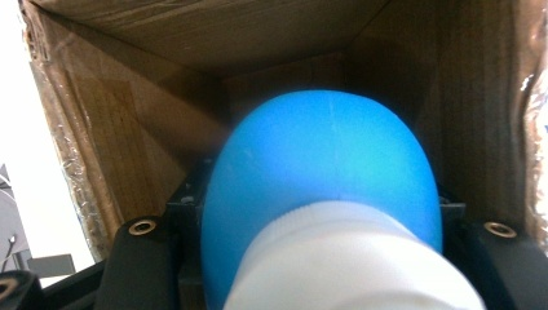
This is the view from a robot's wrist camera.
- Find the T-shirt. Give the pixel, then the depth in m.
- I don't see any T-shirt in this image.
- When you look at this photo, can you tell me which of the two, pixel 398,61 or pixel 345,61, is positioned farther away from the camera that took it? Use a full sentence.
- Ranking pixel 398,61 and pixel 345,61 by depth, the farther comes out as pixel 345,61.
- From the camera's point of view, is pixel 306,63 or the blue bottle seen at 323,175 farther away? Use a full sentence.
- Looking at the blue bottle seen at 323,175 and pixel 306,63, the one further back is pixel 306,63.
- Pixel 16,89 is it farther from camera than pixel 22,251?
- No.
